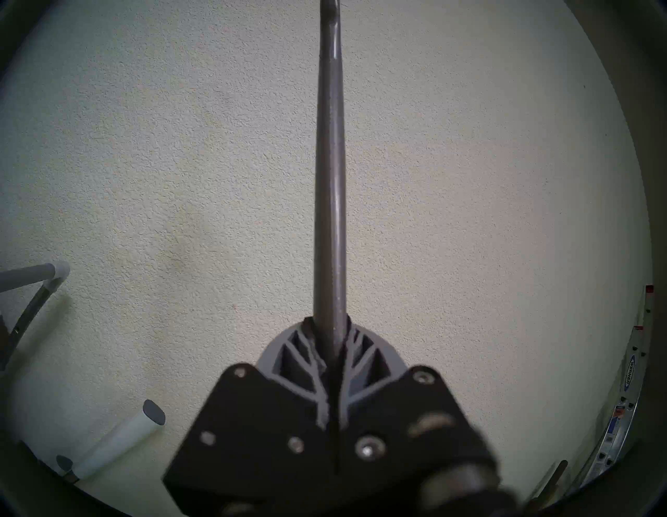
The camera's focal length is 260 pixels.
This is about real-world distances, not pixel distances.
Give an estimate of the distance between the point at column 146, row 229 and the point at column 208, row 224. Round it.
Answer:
Roughly 6cm.
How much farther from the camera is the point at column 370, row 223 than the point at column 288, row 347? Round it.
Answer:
Estimated 24cm.
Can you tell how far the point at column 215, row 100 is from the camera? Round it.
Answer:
The camera is 27cm from the point at column 215, row 100.
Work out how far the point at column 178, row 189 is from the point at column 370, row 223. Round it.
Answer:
~23cm
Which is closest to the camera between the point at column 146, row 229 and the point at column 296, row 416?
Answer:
It's the point at column 296, row 416.
